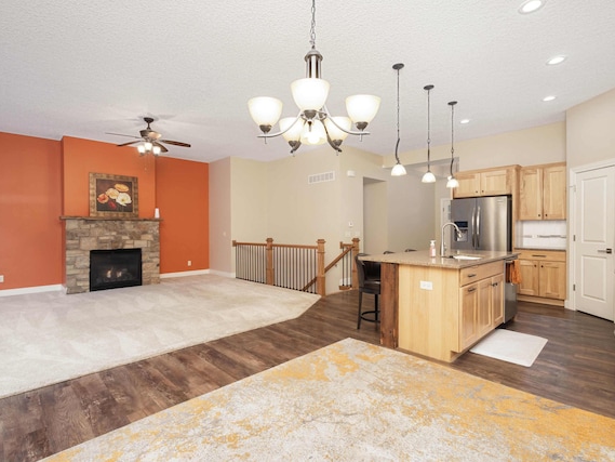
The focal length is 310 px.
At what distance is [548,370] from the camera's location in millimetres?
2802

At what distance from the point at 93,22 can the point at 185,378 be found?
3.25 meters

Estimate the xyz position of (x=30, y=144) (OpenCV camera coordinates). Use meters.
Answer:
(-5.45, -1.70, 5.95)

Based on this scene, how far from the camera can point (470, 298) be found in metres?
3.13

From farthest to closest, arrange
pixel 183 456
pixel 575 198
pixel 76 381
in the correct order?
pixel 575 198 > pixel 76 381 > pixel 183 456

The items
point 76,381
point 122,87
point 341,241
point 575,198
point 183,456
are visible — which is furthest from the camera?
point 341,241

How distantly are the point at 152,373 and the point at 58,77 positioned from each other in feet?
11.8

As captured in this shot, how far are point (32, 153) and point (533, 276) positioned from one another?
9609 mm

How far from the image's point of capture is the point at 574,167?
15.4 ft

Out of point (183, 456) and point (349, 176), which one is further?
point (349, 176)

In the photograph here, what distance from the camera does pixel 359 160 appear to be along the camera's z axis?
7.12 metres

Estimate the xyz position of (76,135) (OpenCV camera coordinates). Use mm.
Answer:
(-4551, -1870, 5958)

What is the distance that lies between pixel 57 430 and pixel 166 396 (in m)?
0.67

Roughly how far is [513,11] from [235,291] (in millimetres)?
5594

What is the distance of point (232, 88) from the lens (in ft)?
12.9

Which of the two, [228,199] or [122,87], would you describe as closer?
[122,87]

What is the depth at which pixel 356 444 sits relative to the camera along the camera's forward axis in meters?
0.55

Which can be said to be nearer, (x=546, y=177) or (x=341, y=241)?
(x=546, y=177)

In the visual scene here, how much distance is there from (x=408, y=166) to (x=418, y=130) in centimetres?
198

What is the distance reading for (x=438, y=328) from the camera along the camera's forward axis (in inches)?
120

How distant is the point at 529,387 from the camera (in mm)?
2503

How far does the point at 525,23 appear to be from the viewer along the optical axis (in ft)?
9.00

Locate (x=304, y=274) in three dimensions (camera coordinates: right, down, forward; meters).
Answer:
(-0.08, 1.05, 7.43)
